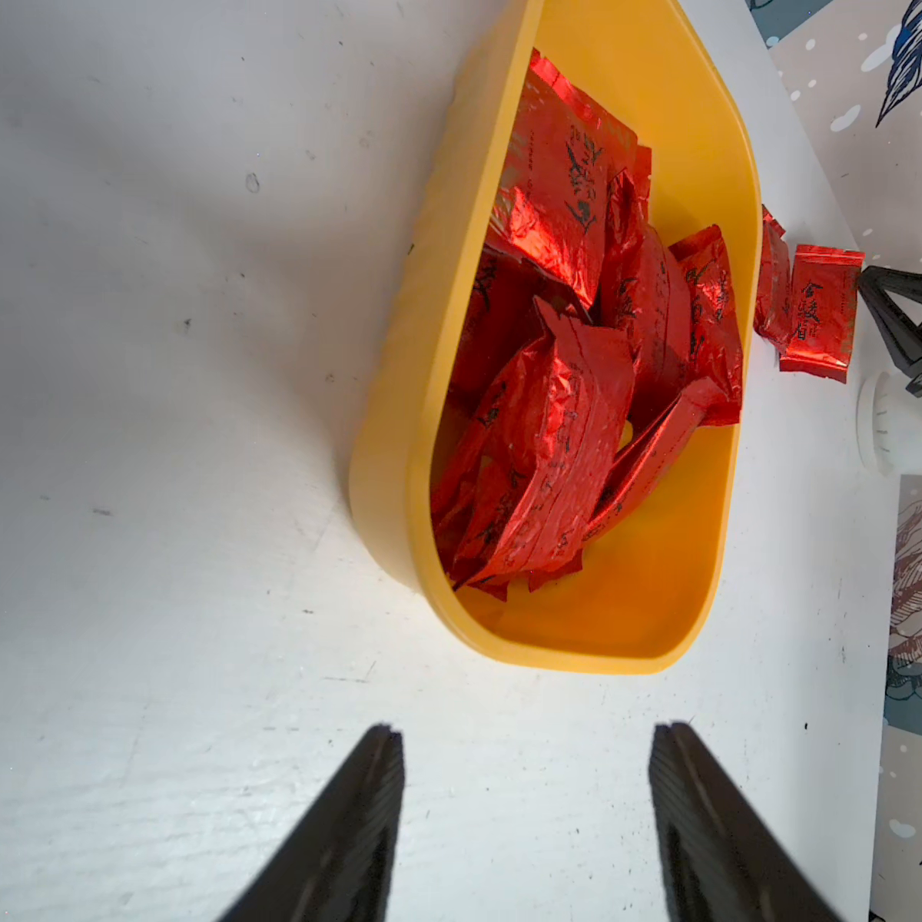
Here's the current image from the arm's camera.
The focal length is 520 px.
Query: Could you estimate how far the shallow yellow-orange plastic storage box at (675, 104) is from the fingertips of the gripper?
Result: About 25.1 centimeters.
